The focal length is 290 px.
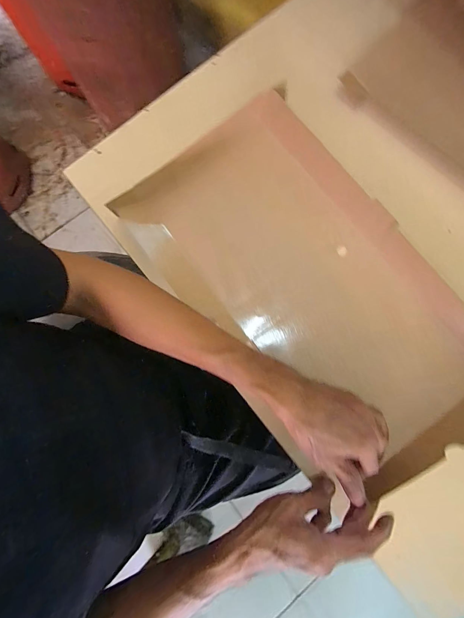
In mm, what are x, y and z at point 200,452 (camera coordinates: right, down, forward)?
(-50, 230, 487)

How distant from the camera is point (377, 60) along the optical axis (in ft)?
1.565

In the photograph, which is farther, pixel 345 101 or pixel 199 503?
pixel 199 503

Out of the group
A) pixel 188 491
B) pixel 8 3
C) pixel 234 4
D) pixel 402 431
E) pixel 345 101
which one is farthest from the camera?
pixel 8 3

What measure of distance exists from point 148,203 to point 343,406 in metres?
0.384

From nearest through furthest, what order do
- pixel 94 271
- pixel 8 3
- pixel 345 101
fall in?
pixel 94 271
pixel 345 101
pixel 8 3

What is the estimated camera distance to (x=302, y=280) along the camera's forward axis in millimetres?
443

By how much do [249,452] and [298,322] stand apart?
9.75 inches

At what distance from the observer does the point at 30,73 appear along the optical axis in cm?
130.8

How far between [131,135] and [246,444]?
55.3cm

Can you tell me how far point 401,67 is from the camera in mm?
472

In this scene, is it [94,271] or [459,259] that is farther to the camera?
[459,259]

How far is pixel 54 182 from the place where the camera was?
1250 mm

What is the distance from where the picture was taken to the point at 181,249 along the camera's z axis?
1.490 feet

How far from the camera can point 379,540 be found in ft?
0.945

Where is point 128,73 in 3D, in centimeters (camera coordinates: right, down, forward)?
(-52.1, -120.2, 145.3)

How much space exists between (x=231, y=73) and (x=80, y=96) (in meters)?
1.190

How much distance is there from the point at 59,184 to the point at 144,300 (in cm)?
124.6

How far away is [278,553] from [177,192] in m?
0.464

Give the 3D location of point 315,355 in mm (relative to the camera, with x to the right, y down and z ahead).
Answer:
(126, 67, 435)

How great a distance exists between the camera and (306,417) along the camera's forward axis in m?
0.284

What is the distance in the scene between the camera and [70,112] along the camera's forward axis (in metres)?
1.306

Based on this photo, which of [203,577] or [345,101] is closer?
[203,577]
